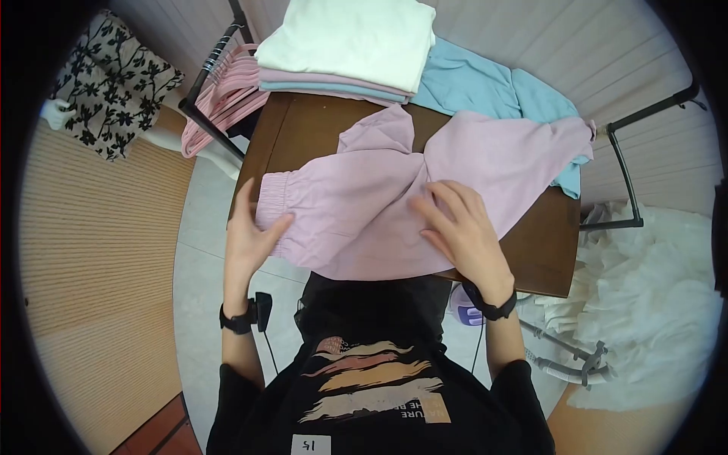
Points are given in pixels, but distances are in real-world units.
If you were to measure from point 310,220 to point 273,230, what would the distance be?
0.063 m

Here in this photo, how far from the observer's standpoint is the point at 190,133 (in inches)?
16.15

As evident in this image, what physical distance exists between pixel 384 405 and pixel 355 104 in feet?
1.586

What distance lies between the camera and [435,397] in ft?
0.738

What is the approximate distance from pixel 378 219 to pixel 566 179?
1.489ft

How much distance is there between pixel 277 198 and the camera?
34.5 centimetres

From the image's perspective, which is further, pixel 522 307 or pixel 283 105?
pixel 522 307

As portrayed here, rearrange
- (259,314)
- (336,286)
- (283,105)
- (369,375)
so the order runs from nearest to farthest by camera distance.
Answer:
1. (369,375)
2. (259,314)
3. (283,105)
4. (336,286)

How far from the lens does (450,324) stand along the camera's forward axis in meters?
1.113

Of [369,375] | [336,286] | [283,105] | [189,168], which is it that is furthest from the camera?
[189,168]

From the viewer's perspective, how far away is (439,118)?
1.320 ft

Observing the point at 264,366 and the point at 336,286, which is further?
the point at 336,286

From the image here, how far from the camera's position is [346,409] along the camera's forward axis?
0.641 ft

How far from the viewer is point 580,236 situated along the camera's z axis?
0.967 m

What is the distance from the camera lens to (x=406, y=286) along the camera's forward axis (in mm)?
529

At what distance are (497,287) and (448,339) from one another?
37.65 inches

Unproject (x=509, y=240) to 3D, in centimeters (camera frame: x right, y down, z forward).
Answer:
(29.2, 0.5, 45.4)

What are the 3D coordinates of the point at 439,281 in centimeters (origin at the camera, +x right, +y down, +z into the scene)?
(16.4, 11.2, 58.2)

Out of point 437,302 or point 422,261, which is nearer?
point 422,261

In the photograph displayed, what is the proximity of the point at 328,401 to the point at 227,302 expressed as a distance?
19.9 centimetres

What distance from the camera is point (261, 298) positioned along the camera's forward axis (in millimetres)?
333

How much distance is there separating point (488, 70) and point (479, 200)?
1.256 feet

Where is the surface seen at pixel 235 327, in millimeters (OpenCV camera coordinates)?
(-213, 136, 288)
